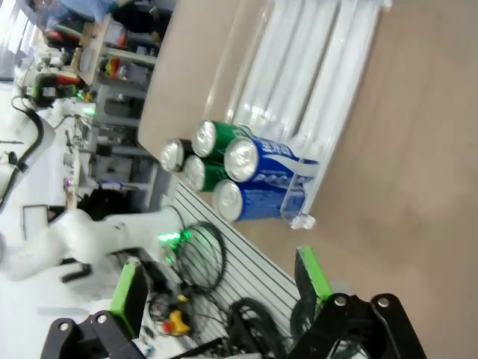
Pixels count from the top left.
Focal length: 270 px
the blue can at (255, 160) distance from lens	0.296 meters.
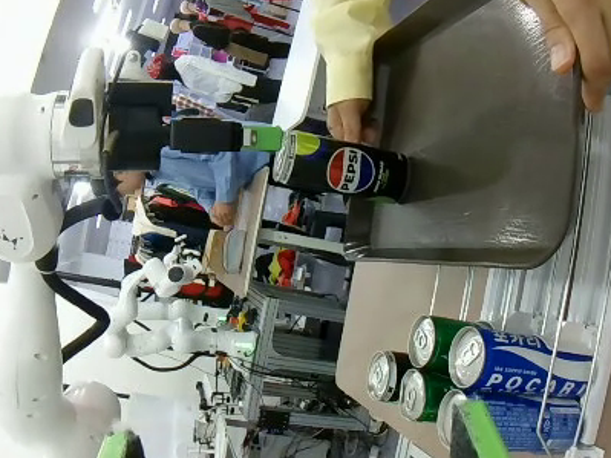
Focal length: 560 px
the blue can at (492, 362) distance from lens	0.433 meters.
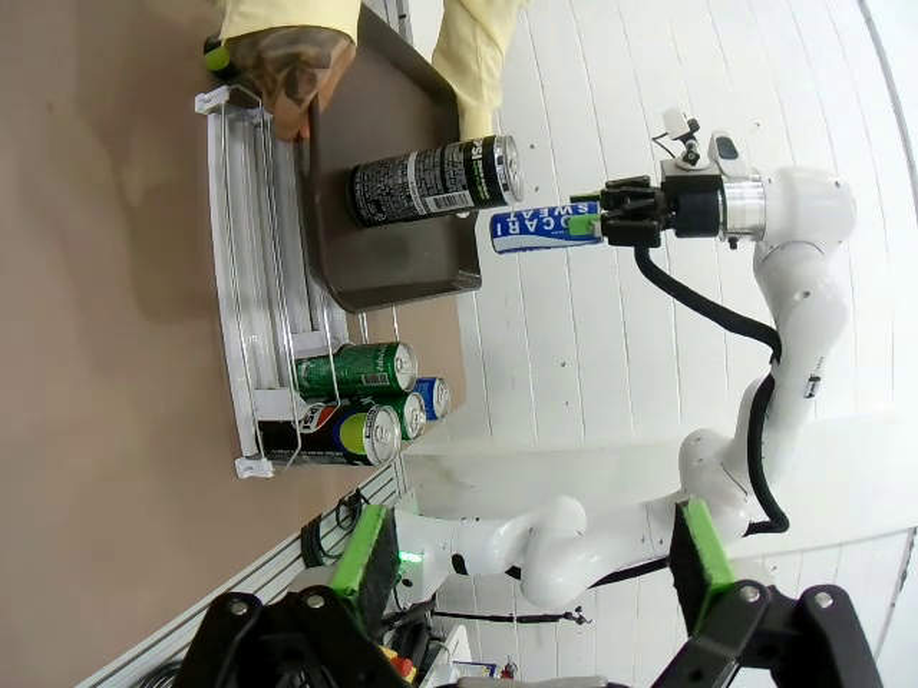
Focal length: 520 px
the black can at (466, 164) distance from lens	0.400 meters.
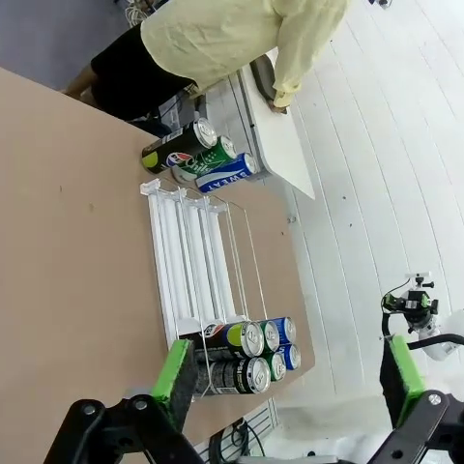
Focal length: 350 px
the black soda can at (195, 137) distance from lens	0.574 meters.
